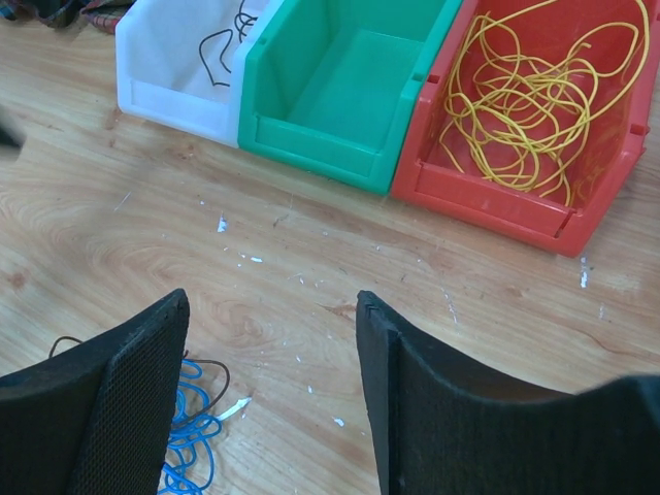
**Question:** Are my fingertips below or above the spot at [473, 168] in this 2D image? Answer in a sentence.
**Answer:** The fingertips appear below the spot at [473, 168] in the 2D image.

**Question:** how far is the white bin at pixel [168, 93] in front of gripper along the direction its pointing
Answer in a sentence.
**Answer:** Ignoring sideways offset, the white bin is ahead of the fingertips along the approach axis by 237mm.

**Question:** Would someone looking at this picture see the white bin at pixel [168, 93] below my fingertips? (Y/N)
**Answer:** N.

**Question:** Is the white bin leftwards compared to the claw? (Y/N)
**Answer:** Y

